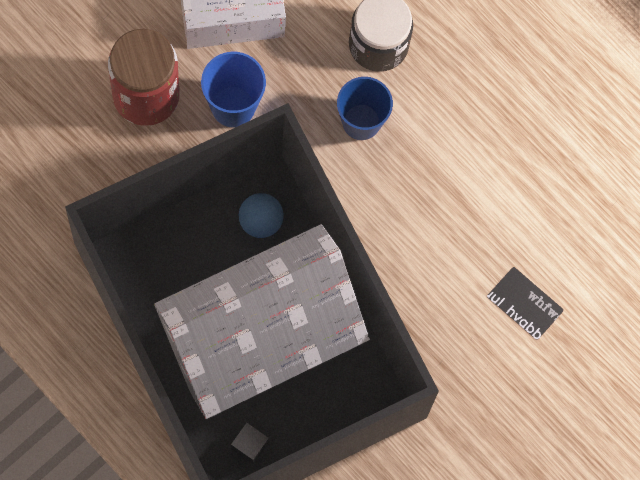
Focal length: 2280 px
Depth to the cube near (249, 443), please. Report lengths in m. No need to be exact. 2.8
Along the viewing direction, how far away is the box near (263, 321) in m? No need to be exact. 2.7
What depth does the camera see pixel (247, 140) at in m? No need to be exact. 2.8
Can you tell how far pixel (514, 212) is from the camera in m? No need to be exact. 2.9
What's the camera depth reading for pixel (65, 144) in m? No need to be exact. 2.9
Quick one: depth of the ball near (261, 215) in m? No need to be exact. 2.9
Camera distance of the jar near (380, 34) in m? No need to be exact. 2.9
